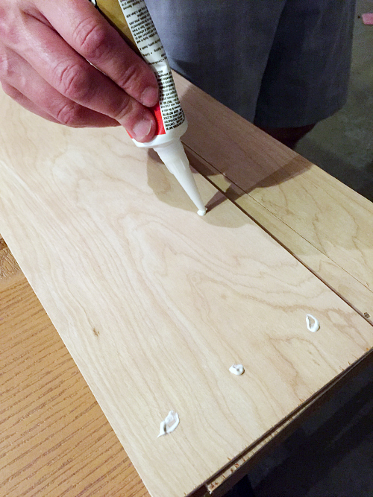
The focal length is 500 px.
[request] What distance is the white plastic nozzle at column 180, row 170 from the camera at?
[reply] 0.314 m
